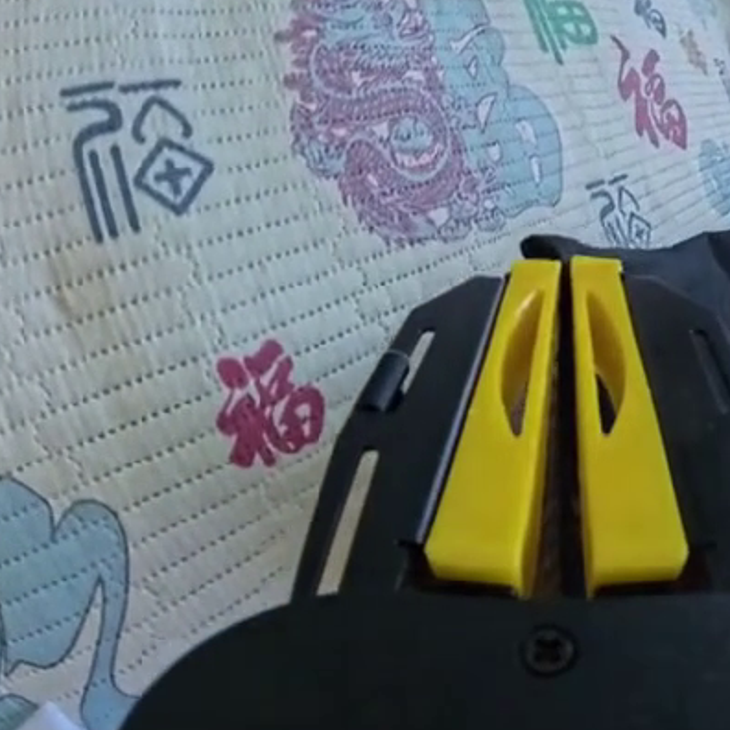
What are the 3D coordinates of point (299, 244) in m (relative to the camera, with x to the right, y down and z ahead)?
(-0.041, -0.070, 0.313)

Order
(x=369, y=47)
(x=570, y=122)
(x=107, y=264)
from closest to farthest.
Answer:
(x=107, y=264) → (x=369, y=47) → (x=570, y=122)

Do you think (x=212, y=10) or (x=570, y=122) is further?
(x=570, y=122)

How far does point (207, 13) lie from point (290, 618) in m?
0.35

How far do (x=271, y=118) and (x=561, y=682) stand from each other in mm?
326

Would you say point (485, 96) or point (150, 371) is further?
point (485, 96)

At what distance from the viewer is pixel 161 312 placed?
0.28 metres

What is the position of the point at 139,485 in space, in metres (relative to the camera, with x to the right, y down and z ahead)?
(-0.120, 0.065, 0.270)

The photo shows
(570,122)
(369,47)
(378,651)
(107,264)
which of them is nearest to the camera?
(378,651)

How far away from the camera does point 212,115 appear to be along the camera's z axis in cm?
29.0

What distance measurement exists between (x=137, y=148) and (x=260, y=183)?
2.97 inches

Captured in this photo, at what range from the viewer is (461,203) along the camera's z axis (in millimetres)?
369

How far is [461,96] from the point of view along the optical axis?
1.231ft

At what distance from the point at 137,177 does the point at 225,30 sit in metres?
0.12

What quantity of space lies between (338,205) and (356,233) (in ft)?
0.07

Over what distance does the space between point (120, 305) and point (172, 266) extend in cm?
3.4

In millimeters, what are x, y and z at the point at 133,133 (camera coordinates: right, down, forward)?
(-137, -117, 269)

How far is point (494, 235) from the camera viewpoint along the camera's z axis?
383 mm

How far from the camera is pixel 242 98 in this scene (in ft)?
0.98

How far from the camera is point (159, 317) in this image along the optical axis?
10.90 inches

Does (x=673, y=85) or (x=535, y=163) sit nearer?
(x=535, y=163)

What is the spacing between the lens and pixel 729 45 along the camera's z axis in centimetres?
71.3

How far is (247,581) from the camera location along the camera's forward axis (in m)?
0.29
